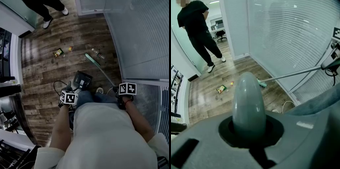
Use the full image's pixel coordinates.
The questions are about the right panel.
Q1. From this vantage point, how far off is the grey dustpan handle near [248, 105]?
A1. That's 6.9 cm.

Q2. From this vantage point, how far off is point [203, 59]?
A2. That's 105.3 cm.

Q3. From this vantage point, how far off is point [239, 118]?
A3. That's 6.4 cm.

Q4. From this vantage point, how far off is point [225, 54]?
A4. That's 133.6 cm.

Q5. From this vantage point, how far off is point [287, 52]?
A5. That's 55.4 cm.

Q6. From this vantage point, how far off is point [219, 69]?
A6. That's 99.9 cm.

